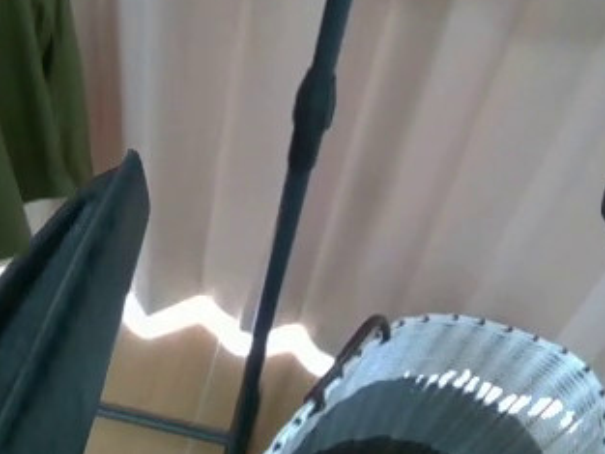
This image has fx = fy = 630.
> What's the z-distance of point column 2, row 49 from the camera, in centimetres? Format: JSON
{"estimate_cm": 77.1}
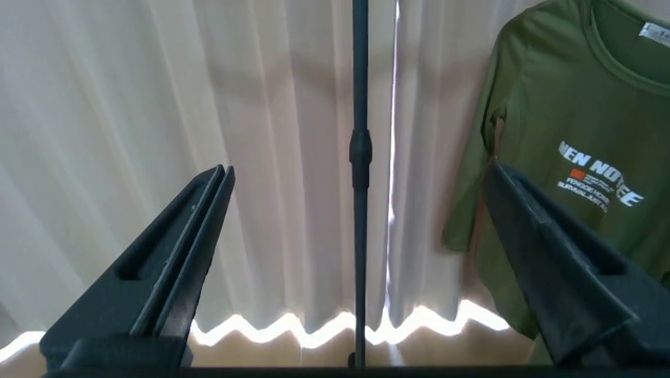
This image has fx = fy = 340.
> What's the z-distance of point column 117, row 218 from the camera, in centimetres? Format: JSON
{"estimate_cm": 85.9}
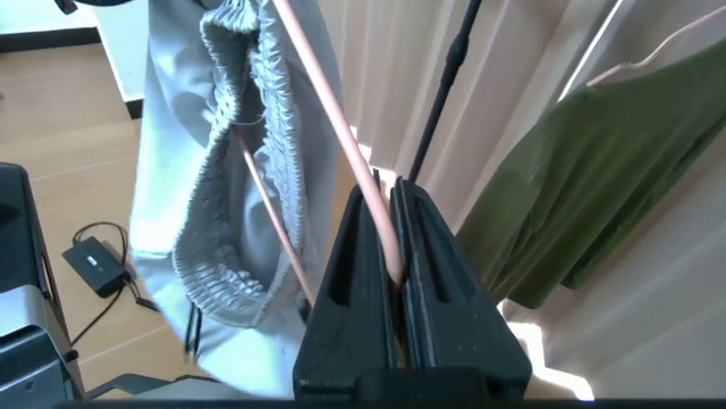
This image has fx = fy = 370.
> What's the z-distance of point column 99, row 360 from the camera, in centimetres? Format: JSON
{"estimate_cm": 100.2}
